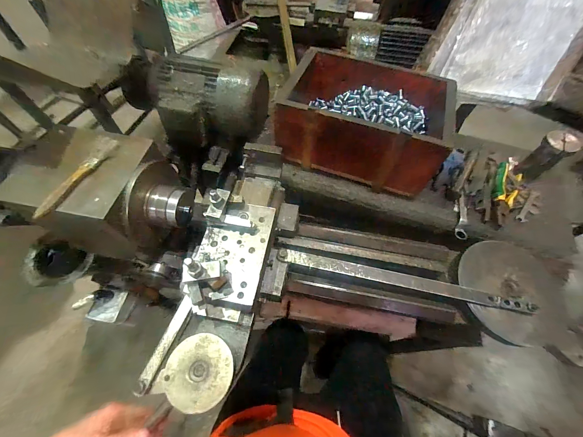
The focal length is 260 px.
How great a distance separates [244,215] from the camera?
1.563 ft

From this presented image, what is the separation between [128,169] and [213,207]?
13.5cm

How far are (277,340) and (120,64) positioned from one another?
0.839 meters

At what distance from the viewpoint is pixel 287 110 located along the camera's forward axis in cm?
53.1

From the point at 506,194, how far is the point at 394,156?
0.996 feet

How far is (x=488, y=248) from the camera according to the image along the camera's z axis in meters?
0.513

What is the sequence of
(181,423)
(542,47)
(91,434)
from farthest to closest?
(181,423), (542,47), (91,434)

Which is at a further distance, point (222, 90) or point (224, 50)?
point (224, 50)

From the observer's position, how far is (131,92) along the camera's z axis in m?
0.637

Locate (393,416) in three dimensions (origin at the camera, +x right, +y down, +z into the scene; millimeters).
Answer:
(237, 458, 592)

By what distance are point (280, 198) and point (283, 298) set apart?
23.8 centimetres

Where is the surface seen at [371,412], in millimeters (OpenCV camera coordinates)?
(190, 464, 611)

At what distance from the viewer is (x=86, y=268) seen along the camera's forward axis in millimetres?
585

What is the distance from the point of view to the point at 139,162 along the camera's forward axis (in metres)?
0.399

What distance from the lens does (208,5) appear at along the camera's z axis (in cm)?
174.2

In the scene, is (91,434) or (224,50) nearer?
(91,434)

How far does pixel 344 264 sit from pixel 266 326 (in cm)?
47.1

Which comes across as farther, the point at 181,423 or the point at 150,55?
the point at 181,423

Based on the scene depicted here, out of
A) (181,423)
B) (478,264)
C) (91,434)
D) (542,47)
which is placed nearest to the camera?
(91,434)

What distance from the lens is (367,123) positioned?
19.72 inches

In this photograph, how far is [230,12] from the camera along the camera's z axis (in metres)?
2.069

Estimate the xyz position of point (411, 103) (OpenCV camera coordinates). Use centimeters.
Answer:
(30.3, -29.0, 64.3)

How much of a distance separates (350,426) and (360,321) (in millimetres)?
246
